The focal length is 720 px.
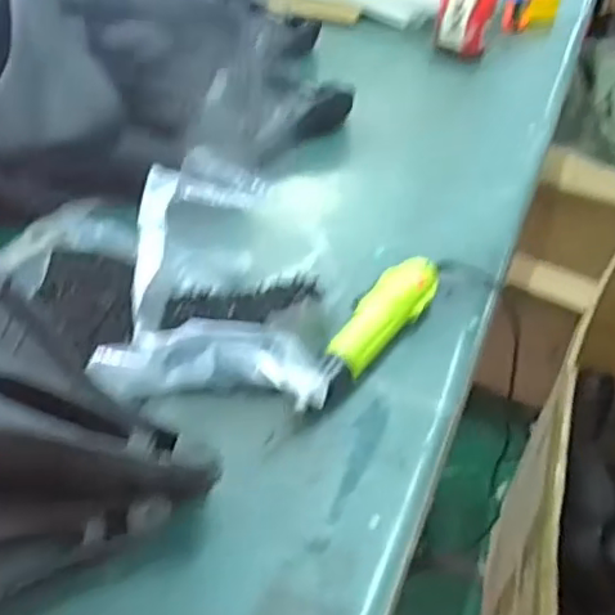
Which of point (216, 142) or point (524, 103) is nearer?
point (216, 142)

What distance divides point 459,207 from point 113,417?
549 mm

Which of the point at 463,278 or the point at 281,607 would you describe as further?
the point at 463,278

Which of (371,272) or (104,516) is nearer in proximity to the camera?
(104,516)

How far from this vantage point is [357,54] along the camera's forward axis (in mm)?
1324

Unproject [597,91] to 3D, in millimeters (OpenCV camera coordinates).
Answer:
(914, -679, 2209)

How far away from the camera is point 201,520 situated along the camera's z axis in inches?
23.43

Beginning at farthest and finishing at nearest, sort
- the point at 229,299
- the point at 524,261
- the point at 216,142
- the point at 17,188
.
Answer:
the point at 524,261, the point at 216,142, the point at 17,188, the point at 229,299

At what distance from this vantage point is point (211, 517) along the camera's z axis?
0.60 metres

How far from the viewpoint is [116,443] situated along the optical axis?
53.9cm

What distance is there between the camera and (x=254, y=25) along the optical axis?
118.7 centimetres

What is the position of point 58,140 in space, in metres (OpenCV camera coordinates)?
(-0.280, -0.188, 0.807)

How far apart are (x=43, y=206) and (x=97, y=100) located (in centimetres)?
14.8

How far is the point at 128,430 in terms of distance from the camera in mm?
549

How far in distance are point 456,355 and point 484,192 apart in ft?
0.91

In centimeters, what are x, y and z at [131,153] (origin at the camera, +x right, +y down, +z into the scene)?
(-22.0, -19.3, 89.8)

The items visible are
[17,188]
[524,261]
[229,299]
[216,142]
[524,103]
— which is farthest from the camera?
[524,261]

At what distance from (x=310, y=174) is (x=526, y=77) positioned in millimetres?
483

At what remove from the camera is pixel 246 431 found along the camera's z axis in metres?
0.66

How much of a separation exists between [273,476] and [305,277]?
25.0cm

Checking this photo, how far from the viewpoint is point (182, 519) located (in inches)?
23.42

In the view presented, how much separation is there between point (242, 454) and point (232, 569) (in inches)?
4.02

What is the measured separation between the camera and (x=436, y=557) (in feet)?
4.46
